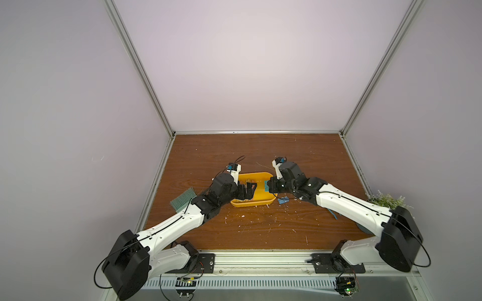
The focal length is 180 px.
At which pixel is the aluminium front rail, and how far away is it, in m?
(262, 263), 0.759 m
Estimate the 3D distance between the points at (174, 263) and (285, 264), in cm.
44.2
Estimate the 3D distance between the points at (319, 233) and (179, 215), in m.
0.638
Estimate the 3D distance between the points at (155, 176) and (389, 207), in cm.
116.9
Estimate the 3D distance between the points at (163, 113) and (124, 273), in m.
0.929
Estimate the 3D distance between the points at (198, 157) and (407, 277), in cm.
110.7
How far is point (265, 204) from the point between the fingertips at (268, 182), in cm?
14.2
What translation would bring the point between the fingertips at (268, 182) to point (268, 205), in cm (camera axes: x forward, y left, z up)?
7.9, -0.9, -13.1
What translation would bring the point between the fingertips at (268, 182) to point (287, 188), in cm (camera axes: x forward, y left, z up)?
-15.4, -5.2, 0.5
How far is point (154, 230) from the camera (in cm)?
46.7
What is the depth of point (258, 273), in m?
0.729
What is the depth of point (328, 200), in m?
0.529
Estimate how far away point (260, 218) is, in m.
0.868
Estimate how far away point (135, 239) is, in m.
0.436
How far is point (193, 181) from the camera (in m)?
1.007
